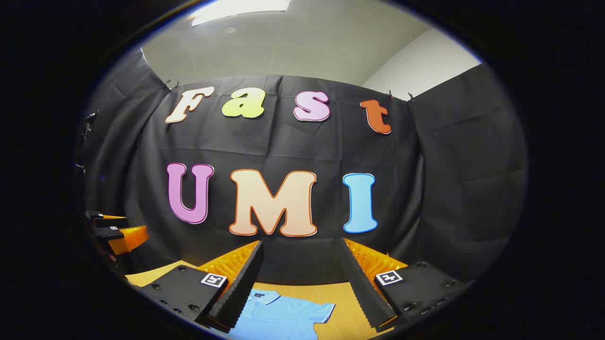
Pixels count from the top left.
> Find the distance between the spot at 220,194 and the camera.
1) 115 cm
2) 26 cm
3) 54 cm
3
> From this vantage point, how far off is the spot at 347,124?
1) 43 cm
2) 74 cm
2
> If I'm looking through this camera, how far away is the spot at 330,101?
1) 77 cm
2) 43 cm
1
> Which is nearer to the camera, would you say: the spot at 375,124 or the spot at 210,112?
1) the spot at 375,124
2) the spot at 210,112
2
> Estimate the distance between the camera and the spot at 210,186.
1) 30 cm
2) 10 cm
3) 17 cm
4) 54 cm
4
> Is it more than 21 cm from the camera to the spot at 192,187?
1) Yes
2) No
1
